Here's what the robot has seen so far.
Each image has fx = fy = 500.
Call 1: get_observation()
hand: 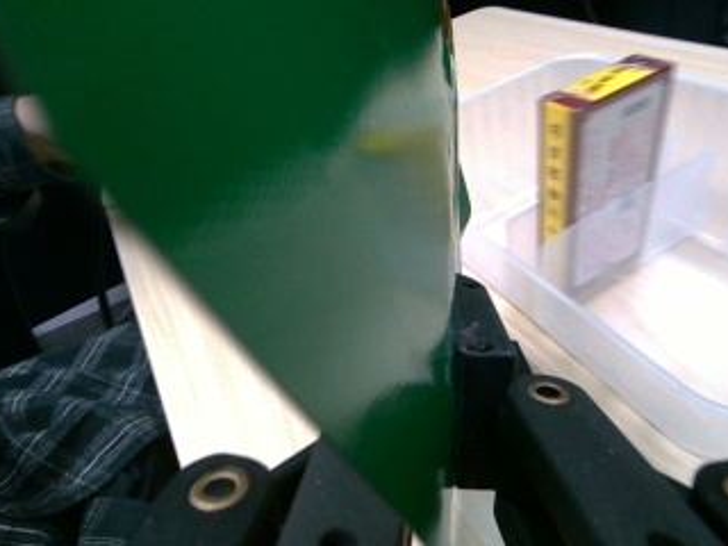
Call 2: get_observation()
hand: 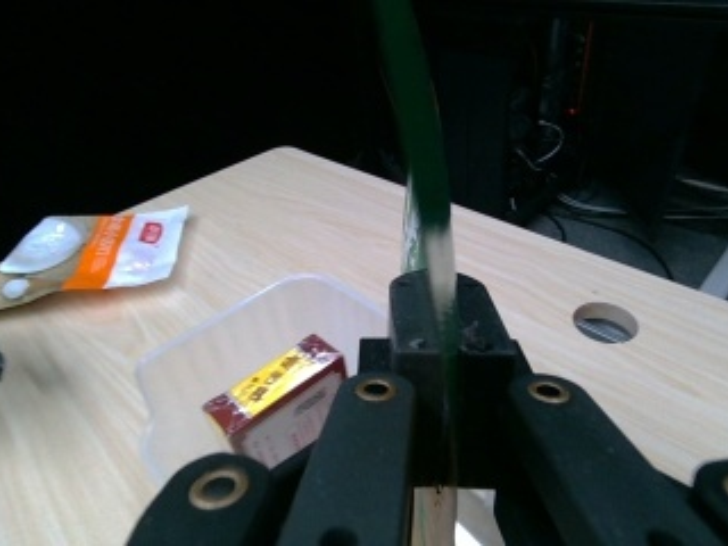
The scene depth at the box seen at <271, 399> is twenty centimetres.
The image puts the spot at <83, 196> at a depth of ninety-one centimetres.
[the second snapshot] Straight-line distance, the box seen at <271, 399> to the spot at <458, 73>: one hundred thirty-five centimetres.
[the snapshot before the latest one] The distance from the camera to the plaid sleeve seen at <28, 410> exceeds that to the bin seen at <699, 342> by nine centimetres.
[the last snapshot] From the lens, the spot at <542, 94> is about one hundred fifty-eight centimetres away.
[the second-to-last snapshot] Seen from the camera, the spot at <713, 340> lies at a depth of twenty-five centimetres.
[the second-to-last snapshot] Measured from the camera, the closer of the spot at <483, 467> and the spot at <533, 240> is the spot at <483, 467>.
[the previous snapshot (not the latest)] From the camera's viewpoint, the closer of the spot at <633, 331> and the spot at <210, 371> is the spot at <633, 331>.
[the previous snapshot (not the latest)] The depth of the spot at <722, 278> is twenty-eight centimetres.
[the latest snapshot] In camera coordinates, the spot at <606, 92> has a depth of one hundred fifty-three centimetres.
